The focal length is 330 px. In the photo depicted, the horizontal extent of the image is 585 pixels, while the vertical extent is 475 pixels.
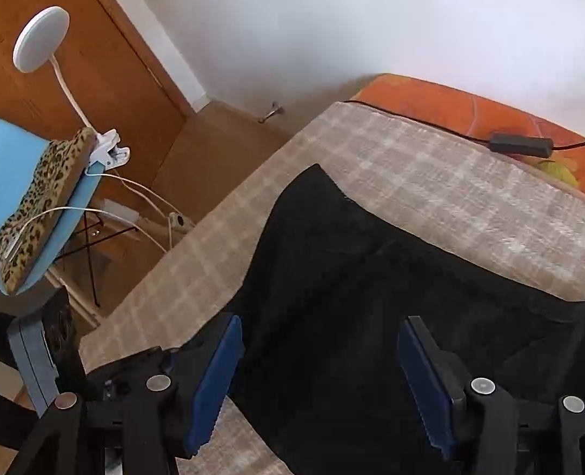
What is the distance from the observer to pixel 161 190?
3.993 ft

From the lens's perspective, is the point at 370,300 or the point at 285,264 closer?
the point at 370,300

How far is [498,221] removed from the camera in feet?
0.732

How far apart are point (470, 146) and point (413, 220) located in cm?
9.5

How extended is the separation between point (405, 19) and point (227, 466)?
52.2 centimetres

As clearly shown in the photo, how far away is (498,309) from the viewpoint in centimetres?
18.8

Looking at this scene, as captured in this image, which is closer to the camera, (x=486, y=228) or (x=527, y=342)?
(x=527, y=342)

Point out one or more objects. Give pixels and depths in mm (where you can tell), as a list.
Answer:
- blue chair (5, 192)
- pants (367, 289): 243 mm
- orange sheet (448, 100): 339 mm

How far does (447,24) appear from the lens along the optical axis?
0.298 m

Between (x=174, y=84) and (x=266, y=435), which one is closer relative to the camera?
(x=266, y=435)

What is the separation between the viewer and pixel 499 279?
19.6 centimetres

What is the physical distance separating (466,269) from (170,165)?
1290mm

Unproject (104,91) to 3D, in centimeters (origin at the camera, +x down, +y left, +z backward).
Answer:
(-55.7, 74.1, -104.4)

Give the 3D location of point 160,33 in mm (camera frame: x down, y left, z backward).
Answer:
(-853, 573, -1128)

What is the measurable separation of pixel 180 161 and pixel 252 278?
109.0 cm

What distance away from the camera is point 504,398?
0.059 metres

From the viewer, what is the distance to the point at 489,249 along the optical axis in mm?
217

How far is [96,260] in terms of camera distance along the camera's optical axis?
114.6 centimetres
